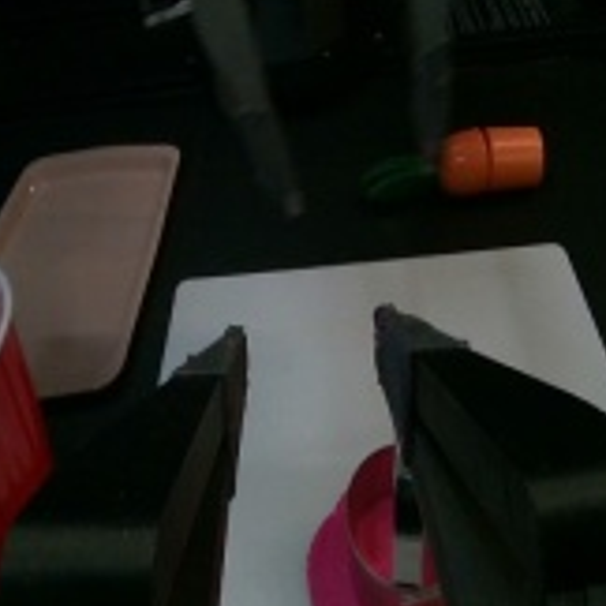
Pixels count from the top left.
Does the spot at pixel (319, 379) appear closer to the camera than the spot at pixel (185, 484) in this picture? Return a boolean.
False
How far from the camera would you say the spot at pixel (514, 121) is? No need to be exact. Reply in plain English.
I'd say 47cm.
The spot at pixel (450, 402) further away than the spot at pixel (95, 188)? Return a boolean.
False
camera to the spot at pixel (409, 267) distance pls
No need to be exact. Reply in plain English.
39cm.
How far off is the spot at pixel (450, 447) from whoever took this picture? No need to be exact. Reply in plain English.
About 10cm from the camera.
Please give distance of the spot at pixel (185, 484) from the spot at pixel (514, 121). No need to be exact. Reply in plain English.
They're about 45cm apart.
